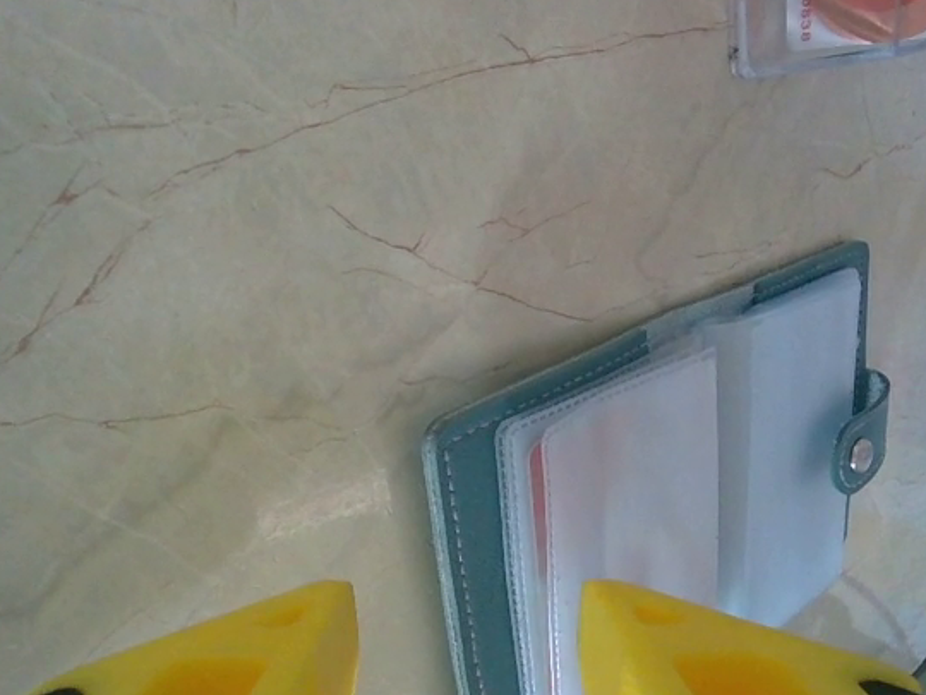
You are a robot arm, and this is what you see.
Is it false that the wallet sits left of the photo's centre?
yes

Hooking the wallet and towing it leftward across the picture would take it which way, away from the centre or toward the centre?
toward the centre

